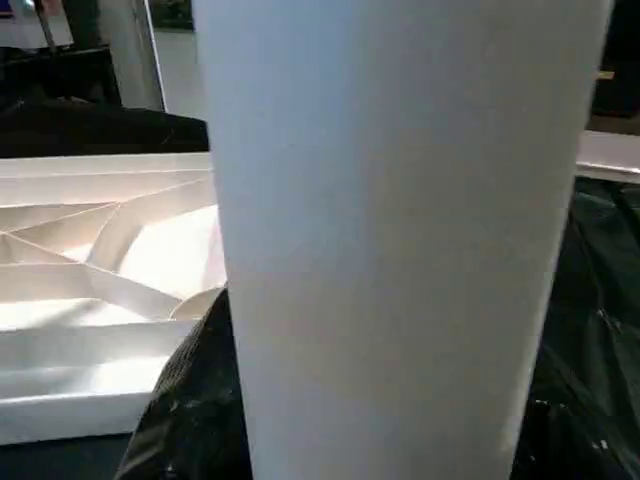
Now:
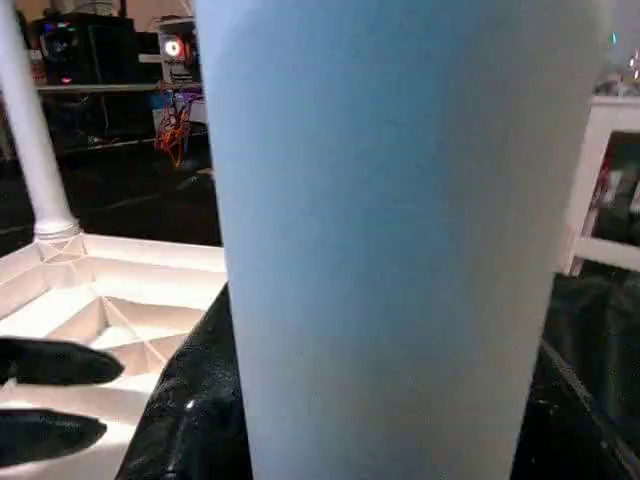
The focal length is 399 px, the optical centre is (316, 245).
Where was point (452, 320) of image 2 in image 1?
out of view
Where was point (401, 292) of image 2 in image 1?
out of view
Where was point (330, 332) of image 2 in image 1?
out of view
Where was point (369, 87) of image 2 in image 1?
out of view
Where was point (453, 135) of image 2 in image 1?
out of view
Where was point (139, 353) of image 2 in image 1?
[6, 247]
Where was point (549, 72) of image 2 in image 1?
out of view
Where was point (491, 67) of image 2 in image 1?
out of view
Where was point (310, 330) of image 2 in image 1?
out of view
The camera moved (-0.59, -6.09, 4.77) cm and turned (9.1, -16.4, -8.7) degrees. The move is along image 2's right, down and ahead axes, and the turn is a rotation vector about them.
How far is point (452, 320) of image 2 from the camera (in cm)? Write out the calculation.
Match in image 1: out of view, so can't triangulate
Depth by eye ≈ 5.3 cm
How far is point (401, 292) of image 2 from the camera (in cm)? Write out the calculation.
Match in image 1: out of view, so can't triangulate
Depth by eye ≈ 5.1 cm
